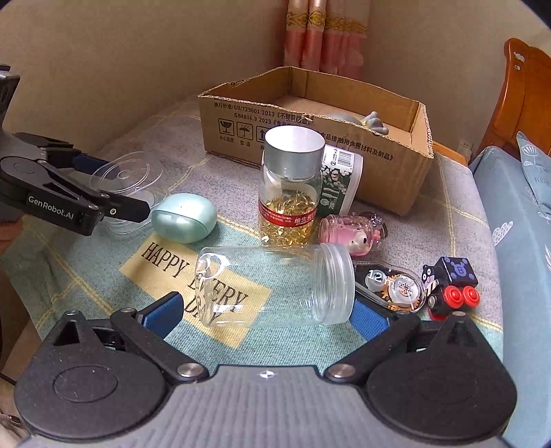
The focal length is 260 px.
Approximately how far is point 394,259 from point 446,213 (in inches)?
4.87

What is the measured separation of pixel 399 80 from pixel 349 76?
39.8 cm

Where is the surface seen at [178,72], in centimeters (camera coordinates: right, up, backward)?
(-17.4, 31.8, -39.9)

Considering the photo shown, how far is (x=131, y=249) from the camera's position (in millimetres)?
203

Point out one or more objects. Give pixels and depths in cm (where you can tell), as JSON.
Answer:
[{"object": "white tub", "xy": [339, 179], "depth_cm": 19.6}, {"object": "pink toy", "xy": [351, 234], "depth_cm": 19.1}, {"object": "silver cap", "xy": [294, 154], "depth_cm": 14.5}, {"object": "empty clear jar", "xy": [276, 286]}, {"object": "tape dispenser", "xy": [393, 286], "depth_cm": 17.7}]

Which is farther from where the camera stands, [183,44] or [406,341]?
[183,44]

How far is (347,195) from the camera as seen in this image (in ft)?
0.667

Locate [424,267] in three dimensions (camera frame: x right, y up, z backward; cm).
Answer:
(13.4, -2.6, -18.9)

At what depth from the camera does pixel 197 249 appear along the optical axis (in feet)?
0.681

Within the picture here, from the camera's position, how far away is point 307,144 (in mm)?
151

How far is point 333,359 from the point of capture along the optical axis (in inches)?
5.98

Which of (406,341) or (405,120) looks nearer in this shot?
(406,341)

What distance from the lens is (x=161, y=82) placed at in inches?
14.87

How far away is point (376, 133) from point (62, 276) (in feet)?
1.006

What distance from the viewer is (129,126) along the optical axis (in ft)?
1.188

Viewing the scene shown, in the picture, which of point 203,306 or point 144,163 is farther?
point 144,163

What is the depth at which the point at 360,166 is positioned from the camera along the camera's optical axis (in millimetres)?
195

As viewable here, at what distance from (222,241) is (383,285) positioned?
0.443 ft
